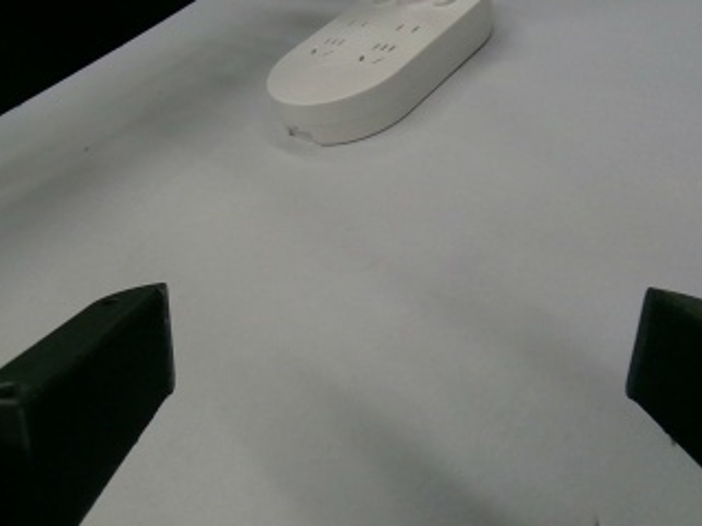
- larger camera distance point column 75, row 272 or point column 172, row 502: Point column 75, row 272.
- lens-to-point column 273, row 169 distance: 0.297 m.
- point column 661, row 229 depth from viewpoint: 0.189 m.
- distance camera to point column 200, row 255: 0.264 m.
- greater camera distance (point column 437, row 93, point column 242, row 305): Point column 437, row 93.
